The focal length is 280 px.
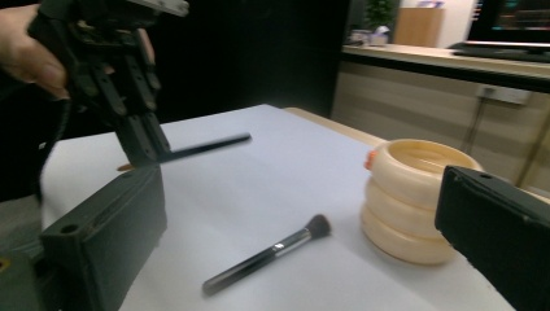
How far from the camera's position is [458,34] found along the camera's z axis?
5.861ft

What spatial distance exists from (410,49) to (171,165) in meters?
1.60

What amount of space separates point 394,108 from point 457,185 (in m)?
1.65

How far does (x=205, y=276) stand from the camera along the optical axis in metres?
0.26

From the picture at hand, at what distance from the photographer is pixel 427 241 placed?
26.1 centimetres

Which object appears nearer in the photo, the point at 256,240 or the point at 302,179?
the point at 256,240

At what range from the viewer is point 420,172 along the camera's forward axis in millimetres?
246

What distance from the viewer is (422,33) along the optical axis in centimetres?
189.3

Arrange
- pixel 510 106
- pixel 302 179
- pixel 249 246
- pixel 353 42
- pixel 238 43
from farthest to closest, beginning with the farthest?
pixel 353 42 → pixel 510 106 → pixel 238 43 → pixel 302 179 → pixel 249 246

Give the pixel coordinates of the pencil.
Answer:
(203, 145)

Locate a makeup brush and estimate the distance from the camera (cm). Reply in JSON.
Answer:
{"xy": [265, 254], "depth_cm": 27.1}

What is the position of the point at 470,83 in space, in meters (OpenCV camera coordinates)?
(0.902, -0.328, 1.289)

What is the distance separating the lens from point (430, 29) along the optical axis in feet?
6.09

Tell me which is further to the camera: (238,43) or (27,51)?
(238,43)

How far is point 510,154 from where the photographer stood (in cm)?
126.0

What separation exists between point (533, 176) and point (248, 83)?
1304 mm

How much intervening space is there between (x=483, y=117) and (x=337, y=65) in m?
0.72

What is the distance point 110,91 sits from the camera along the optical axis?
0.20m

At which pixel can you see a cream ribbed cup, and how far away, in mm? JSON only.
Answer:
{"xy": [407, 197], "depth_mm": 250}

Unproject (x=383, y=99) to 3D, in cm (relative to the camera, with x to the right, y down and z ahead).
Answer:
(62.8, -32.1, 162.4)
